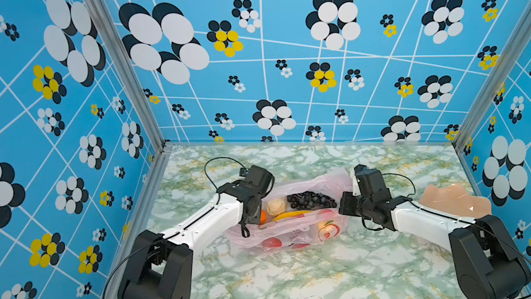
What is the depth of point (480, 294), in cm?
49.8
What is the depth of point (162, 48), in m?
0.967
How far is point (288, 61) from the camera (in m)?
1.007
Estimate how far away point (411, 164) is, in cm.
116.4
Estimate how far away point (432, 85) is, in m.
1.075
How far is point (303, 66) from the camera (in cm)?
101.8
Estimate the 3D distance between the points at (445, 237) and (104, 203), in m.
0.900
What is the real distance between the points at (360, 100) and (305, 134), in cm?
25.7
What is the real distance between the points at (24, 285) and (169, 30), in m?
0.733
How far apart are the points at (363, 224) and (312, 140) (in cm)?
50.6
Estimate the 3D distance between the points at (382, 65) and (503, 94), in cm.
40.5
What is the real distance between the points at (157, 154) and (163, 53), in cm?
42.5
